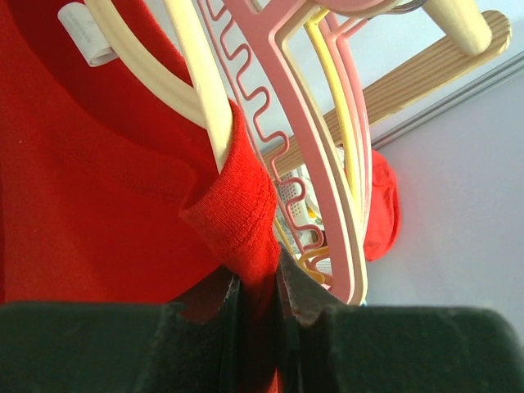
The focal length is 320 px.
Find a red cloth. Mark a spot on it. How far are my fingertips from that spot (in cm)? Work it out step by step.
Where the fingertips would meet: pixel (255, 240), depth ~ 14.9 cm
Red cloth: pixel (385, 212), depth ~ 95.2 cm
Ahead = object depth - fingertip depth = 95.2 - 14.9 = 80.3 cm
Right of the fingertips ~ 36.8 cm
Down from the fingertips ~ 1.6 cm
Distance = sqrt(ahead**2 + right**2 + down**2) = sqrt(80.3**2 + 36.8**2 + 1.6**2) = 88.3 cm
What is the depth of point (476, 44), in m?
0.297
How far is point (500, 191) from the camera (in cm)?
79.8
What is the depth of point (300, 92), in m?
0.211
